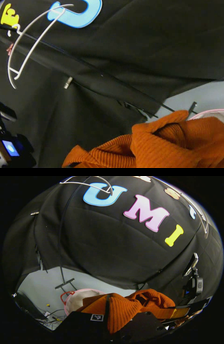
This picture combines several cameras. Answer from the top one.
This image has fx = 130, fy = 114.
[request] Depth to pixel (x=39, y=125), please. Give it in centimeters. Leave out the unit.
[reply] 117.7
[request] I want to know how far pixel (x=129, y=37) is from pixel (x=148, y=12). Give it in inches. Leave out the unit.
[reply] 8.7
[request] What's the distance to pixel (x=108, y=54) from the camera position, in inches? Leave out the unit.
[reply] 33.5
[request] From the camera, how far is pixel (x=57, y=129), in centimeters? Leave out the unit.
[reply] 121.4
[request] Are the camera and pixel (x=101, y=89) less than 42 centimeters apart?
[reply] No
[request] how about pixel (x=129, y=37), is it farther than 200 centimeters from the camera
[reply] No
